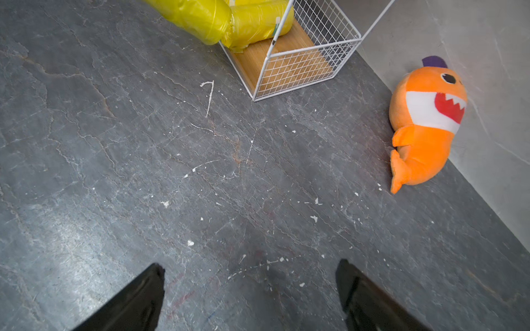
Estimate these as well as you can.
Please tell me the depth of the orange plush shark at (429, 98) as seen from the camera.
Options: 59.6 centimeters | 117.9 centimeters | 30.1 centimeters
30.1 centimeters
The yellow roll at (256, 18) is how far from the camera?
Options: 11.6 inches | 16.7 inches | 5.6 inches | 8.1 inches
11.6 inches
